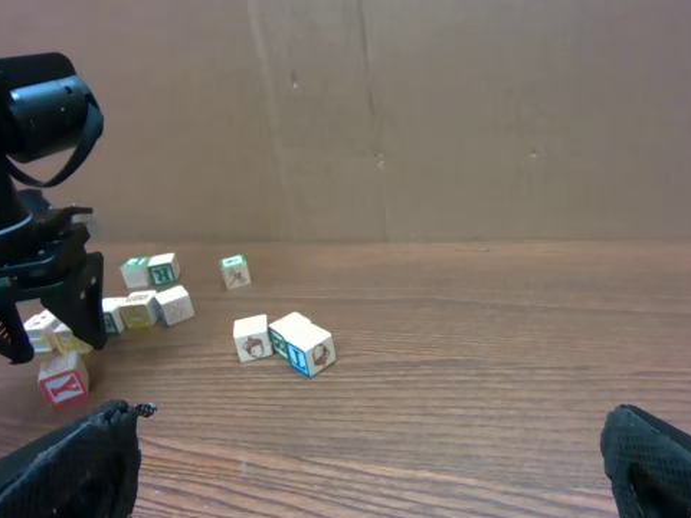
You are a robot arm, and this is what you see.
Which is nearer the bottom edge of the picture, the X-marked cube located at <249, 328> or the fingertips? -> The fingertips
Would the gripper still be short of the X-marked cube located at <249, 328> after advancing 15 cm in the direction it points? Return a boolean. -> True
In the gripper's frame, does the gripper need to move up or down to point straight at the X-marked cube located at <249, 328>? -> Down
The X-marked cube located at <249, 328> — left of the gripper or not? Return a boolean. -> True
